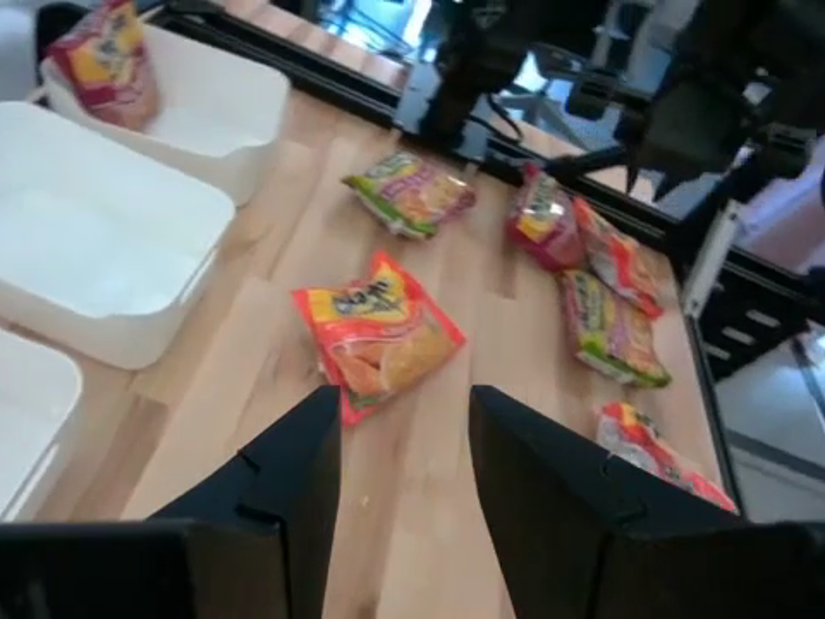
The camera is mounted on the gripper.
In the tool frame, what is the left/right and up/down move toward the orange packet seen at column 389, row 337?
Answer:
Right: 1.7 cm, then down: 11.5 cm.
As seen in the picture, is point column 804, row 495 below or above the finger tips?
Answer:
Below.
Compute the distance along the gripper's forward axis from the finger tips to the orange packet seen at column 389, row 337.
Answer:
32.2 cm.
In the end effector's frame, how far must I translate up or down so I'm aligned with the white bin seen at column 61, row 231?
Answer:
Down: 3.4 cm.
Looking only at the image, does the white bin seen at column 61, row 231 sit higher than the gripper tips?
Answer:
Yes.
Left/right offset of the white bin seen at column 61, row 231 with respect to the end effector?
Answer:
Left: 25.0 cm.
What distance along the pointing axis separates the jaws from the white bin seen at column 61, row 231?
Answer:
34.9 cm.
